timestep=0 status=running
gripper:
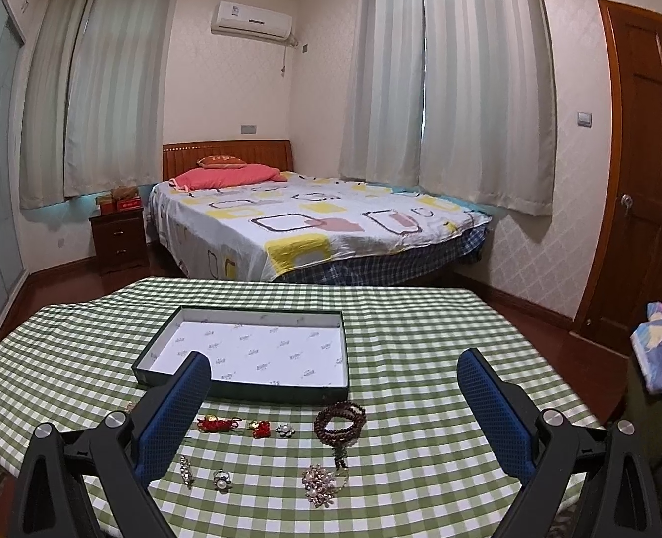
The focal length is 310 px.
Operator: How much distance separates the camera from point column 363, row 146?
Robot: approximately 2267 mm
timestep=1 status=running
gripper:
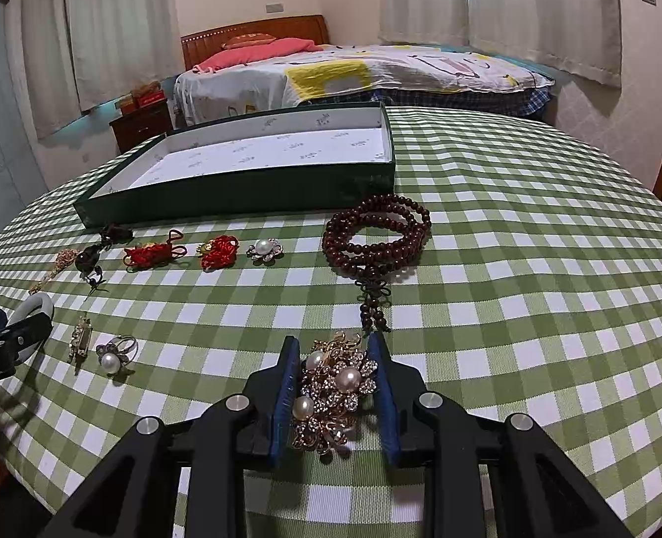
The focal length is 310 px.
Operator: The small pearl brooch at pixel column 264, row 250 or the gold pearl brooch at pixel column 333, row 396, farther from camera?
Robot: the small pearl brooch
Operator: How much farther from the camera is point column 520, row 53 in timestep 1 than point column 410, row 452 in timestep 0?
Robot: 738 mm
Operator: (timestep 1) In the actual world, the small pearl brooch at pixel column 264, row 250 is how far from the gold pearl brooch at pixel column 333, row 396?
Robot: approximately 108 mm
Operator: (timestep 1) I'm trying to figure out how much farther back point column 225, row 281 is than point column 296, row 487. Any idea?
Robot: approximately 86 mm
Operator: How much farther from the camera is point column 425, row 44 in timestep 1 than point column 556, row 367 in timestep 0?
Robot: 378 mm
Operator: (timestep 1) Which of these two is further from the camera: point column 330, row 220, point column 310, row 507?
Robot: point column 330, row 220
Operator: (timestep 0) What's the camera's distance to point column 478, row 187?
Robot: approximately 1588 mm
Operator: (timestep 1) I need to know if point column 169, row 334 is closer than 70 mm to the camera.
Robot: no
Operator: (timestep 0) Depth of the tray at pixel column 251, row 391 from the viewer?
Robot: approximately 380 mm
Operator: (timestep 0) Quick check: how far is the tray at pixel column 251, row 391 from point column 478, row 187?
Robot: approximately 1679 mm
